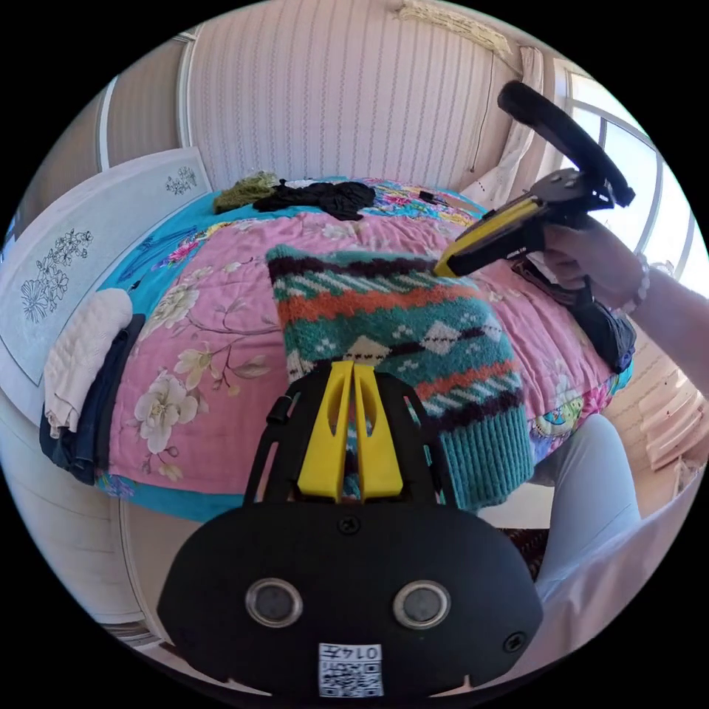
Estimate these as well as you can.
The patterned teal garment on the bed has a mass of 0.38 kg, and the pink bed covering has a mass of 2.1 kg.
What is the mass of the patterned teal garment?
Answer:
The patterned teal garment has a mass of 0.38 kg.
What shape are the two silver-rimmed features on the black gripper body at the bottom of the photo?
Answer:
Round, like circles
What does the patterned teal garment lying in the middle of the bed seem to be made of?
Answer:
It seems to be made of knitted yarn, such as wool.
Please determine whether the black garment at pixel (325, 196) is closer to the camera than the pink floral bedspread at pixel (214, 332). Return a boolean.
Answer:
False
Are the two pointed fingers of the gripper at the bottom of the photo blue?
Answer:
No, the two pointed fingers are yellow.
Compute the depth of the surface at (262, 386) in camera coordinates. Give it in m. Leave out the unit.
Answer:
0.261
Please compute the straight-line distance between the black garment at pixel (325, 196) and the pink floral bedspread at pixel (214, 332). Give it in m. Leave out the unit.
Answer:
0.845
